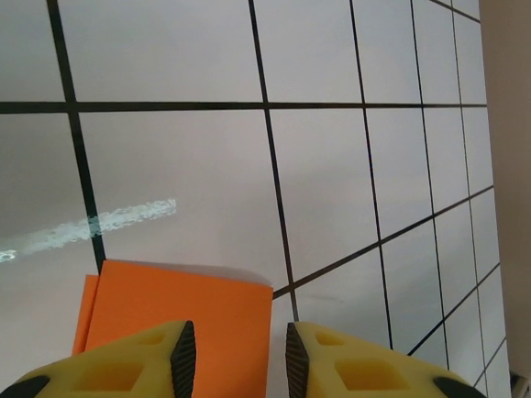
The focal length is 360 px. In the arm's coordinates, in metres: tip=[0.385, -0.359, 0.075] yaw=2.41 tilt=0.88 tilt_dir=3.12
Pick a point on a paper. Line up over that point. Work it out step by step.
Paper: pixel (182, 305)
Spot straight below the gripper: (130, 302)
Error right in the picture: about 0.025 m
Error up in the picture: about -0.005 m
Picture right, in the arm's axes = (cos(yaw), sin(yaw)) = (cos(2.41), sin(2.41)) = (-0.744, 0.668)
Picture up, in the arm's axes = (-sin(yaw), cos(yaw)) = (-0.668, -0.744)
Move = error right * picture right + error up * picture up = 0.025 * (-0.744, 0.668) + (-0.005) * (-0.668, -0.744) = (-0.015, 0.020) m
Target = tip + move = (0.385, -0.359) + (-0.015, 0.020) = (0.370, -0.339) m
Distance to move = sqrt((-0.015)^2 + 0.020^2) = 0.025 m
Lined up before moving (within 0.02 m)? 0.025 >= 0.02, so no
